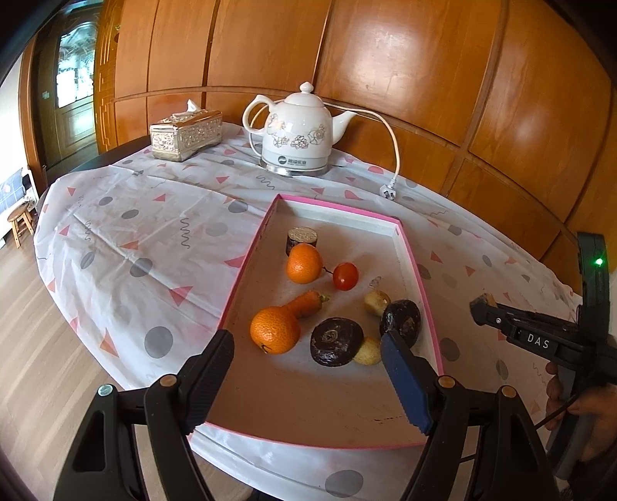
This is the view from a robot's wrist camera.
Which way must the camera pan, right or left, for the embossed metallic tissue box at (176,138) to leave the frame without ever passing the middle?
Right
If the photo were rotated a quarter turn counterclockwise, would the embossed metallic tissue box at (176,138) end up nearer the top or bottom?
Bottom
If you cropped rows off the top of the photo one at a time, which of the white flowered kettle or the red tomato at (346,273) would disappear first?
The white flowered kettle
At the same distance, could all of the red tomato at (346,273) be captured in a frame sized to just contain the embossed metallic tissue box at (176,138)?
Yes
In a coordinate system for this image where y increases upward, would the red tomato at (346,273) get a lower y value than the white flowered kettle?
Yes
